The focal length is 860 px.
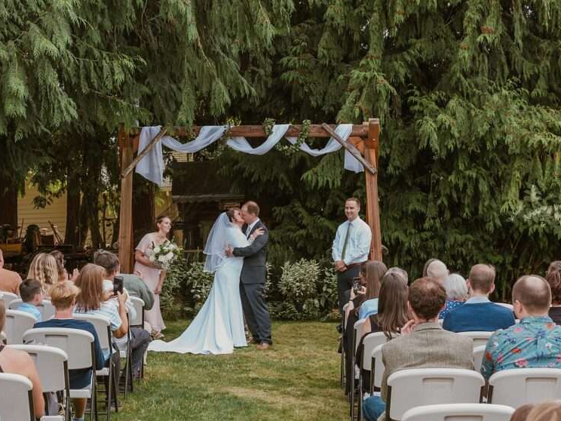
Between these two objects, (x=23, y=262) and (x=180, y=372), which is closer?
(x=180, y=372)

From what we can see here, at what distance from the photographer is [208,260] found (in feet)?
35.8

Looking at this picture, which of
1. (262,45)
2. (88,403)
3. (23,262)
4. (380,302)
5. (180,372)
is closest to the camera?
(380,302)

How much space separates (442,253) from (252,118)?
4.34m

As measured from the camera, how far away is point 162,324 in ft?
36.8

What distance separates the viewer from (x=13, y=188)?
67.6 ft

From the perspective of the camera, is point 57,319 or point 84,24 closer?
point 57,319

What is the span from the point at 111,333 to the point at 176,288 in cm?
699

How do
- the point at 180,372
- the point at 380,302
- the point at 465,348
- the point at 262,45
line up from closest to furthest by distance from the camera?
the point at 465,348
the point at 380,302
the point at 180,372
the point at 262,45

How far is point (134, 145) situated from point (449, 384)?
8.25m

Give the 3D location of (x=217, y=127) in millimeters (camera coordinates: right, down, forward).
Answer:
(-885, -1161, 12126)

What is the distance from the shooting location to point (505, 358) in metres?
4.90

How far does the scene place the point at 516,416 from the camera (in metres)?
2.79

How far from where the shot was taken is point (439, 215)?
50.6ft

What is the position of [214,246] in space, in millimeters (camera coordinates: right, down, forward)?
(-830, 451, 10858)

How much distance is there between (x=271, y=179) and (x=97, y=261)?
26.4ft

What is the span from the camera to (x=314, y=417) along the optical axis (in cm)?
716

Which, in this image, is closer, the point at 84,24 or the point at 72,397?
the point at 72,397

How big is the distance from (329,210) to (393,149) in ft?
5.29

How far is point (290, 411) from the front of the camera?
24.2 ft

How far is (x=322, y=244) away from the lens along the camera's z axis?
15387 mm

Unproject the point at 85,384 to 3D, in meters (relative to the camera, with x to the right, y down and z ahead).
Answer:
(-1.43, 1.27, 6.31)

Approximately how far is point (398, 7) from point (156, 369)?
7865 mm
